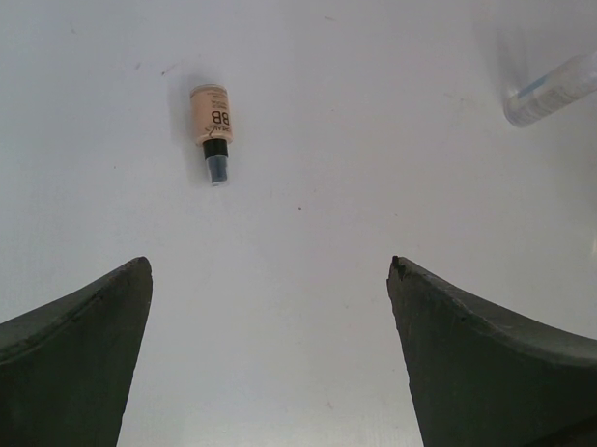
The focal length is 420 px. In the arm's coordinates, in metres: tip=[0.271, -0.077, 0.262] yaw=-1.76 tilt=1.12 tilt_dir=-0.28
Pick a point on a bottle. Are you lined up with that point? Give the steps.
Bottle: at (580, 75)
Where the gripper would land if it went straight down: (220, 295)
Error right in the image ≈ 0.341 m
Error up in the image ≈ 0.212 m
Image right, in the arm's axes = (cos(yaw), sin(yaw)) = (cos(-1.76), sin(-1.76)) = (-0.188, -0.982)
Image up, in the arm's axes = (-sin(yaw), cos(yaw)) = (0.982, -0.188)
Move = error right · image right + error up · image up = 0.341 · (-0.188, -0.982) + 0.212 · (0.982, -0.188) = (0.144, -0.375) m
Target = tip + move = (0.271, -0.077) + (0.144, -0.375) = (0.415, -0.452) m
Distance to move = √(0.144² + (-0.375)²) = 0.402 m
Lined up (within 0.02 m)? 0.402 ≥ 0.02, so no
